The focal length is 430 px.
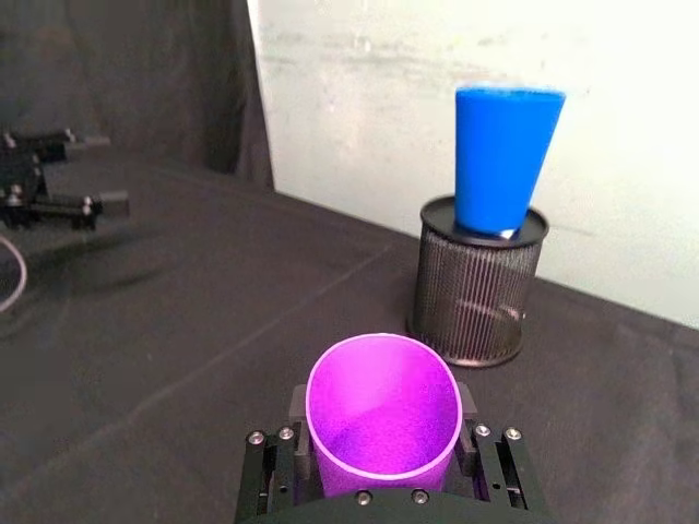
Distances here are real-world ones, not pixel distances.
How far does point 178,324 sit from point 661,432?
33.7 centimetres

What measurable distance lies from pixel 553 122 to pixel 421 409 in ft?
0.582

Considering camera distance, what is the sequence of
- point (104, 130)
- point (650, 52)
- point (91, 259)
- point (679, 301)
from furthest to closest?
1. point (104, 130)
2. point (679, 301)
3. point (650, 52)
4. point (91, 259)

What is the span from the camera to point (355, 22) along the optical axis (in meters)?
0.757

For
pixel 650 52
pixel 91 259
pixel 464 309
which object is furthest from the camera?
pixel 650 52

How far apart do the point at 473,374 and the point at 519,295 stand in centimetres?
6.4

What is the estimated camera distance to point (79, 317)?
1.139 feet

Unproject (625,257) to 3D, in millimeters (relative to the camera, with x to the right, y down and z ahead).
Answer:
(393, -8, 606)

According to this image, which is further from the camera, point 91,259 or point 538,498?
point 91,259

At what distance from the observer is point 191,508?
210 mm

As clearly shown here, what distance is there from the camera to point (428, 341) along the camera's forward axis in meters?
0.312

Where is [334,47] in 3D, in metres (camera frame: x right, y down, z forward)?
(-0.027, -0.407, 0.807)

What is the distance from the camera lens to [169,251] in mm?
451

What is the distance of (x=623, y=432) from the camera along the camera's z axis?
25.4 centimetres

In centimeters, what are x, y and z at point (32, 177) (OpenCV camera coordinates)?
(-22.3, -6.0, 30.1)

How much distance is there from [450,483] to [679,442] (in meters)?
0.143

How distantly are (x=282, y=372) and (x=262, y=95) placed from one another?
84.0 cm

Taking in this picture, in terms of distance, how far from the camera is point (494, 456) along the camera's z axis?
0.133 m

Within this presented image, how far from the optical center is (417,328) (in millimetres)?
322

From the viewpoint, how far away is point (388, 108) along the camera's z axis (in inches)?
30.62

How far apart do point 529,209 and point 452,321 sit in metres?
0.096

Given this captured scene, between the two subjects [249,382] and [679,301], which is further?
[679,301]

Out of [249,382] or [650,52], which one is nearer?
[249,382]
